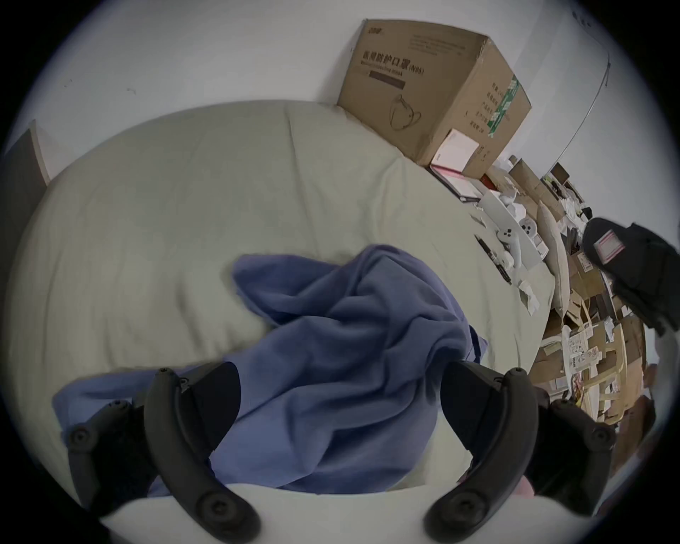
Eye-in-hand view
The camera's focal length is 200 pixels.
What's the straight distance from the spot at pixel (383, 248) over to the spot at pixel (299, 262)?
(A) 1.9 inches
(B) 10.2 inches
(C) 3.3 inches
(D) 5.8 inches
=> (C) 3.3 inches
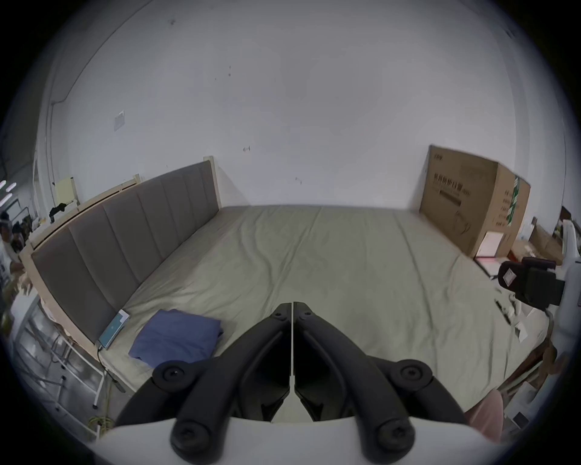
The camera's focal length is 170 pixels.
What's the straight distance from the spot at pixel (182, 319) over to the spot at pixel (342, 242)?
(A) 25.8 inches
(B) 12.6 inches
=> (A) 25.8 inches
